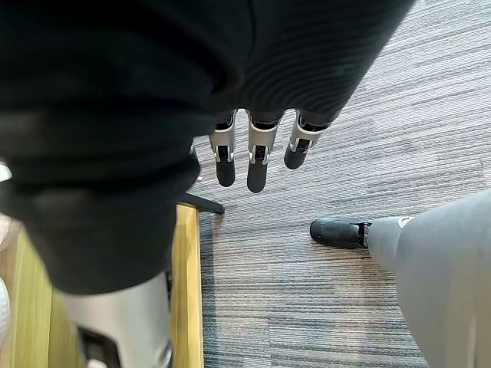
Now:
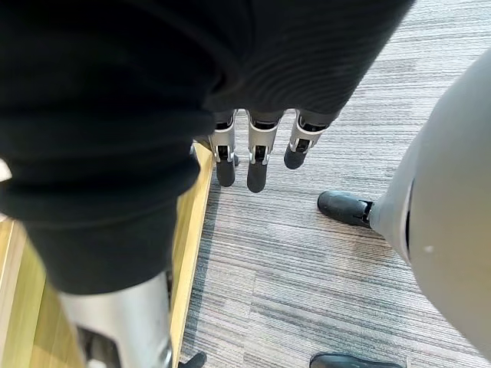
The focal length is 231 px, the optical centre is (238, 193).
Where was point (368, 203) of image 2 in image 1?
[360, 225]
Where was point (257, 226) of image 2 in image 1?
[257, 270]
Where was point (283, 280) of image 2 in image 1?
[297, 322]
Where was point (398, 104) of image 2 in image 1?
[359, 123]
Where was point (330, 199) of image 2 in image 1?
[322, 228]
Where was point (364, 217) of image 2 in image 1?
[359, 239]
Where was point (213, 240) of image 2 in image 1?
[217, 294]
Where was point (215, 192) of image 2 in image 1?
[208, 243]
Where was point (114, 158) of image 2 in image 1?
on the gripper
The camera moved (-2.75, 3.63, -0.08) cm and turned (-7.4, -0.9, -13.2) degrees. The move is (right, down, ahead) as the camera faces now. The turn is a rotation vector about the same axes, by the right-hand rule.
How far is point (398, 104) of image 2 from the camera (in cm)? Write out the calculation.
Same point in image 1: (359, 123)
Lens distortion: small
With the camera's turn undone = (359, 123) rotated by (7.4, 0.9, 13.2) degrees = (386, 121)
Parallax in y = 121 - 104 = 17 px
Pixels from centre = 121 - 193 = -72 px
Depth = (focal length · move down - pixels from centre · move ahead) / parallax = (231 · 3.63 - (-72) · (-0.08)) / 17 = (838.53 - 5.76) / 17 = 832.77 / 17 = 49.0 cm
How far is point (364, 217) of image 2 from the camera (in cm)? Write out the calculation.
Same point in image 1: (359, 239)
Lens distortion: small
With the camera's turn undone = (359, 239) rotated by (7.4, 0.9, 13.2) degrees = (350, 235)
Parallax in y = 235 - 217 = 18 px
Pixels from centre = 235 - 193 = 42 px
Depth = (focal length · move down - pixels from centre · move ahead) / parallax = (231 · 3.63 - 42 · (-0.08)) / 18 = (838.53 - (-3.36)) / 18 = 841.89 / 18 = 46.8 cm
